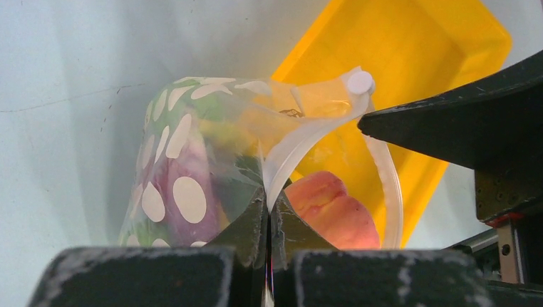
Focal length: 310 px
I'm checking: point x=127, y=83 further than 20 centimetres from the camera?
yes
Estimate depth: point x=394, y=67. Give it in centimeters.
45.0 centimetres
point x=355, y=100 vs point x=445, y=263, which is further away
point x=355, y=100
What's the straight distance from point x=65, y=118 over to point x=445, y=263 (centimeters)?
37.4 centimetres
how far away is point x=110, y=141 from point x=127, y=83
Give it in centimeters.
6.7 centimetres
